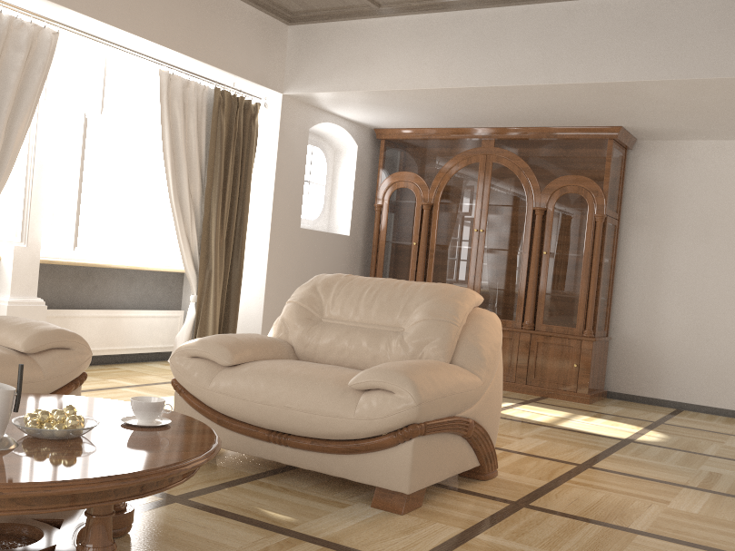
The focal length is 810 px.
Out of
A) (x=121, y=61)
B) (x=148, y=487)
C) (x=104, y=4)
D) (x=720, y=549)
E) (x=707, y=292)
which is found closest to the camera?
(x=148, y=487)

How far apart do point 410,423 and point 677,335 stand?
453 cm

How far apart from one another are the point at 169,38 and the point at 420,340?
3.10m

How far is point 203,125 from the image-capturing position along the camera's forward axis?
6113 mm

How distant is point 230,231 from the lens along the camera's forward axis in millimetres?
6388

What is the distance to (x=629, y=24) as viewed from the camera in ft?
17.1

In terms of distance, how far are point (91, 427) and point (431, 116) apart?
5250mm

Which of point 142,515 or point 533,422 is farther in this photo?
point 533,422

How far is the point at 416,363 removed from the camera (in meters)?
3.30

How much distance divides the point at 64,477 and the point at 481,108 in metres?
5.19

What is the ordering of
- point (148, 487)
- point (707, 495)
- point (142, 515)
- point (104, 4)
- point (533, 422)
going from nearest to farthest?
1. point (148, 487)
2. point (142, 515)
3. point (707, 495)
4. point (104, 4)
5. point (533, 422)

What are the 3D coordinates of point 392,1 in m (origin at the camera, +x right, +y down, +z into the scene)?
(0.18, -2.00, 5.92)

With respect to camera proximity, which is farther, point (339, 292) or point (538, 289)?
point (538, 289)

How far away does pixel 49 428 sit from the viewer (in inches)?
85.1

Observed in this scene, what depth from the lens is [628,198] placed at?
712 cm

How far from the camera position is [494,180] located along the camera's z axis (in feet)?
23.5

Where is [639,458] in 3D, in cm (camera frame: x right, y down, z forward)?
(155, 105, 456)

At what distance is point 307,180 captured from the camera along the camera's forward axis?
7444 mm

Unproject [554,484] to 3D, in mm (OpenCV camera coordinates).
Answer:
(887, 990, 3781)

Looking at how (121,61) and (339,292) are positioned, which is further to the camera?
(121,61)

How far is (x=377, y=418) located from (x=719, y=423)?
4.15 metres

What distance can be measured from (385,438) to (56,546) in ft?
4.24

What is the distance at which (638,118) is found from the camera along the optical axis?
6244mm
